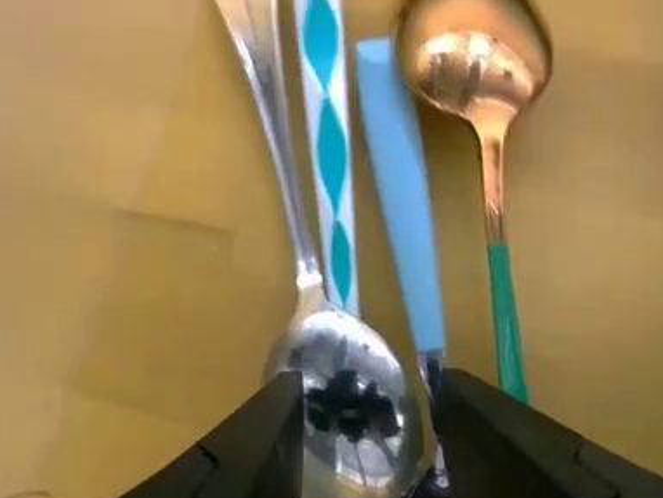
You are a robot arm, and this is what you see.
the blue utensil handle at column 391, row 127 how wide
Measure in inches.

0.5 inches

Can you estimate how long the blue utensil handle at column 391, row 127 is, in inches?

3.5 inches

